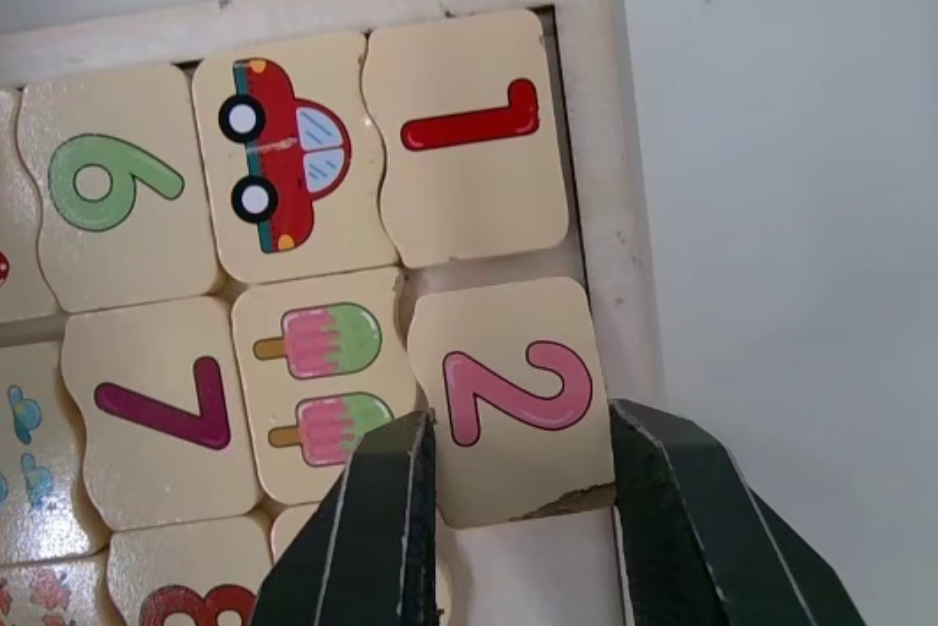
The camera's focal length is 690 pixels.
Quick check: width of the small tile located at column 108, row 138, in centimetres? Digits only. 2.5
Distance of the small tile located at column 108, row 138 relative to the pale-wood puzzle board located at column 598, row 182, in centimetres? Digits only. 7.4
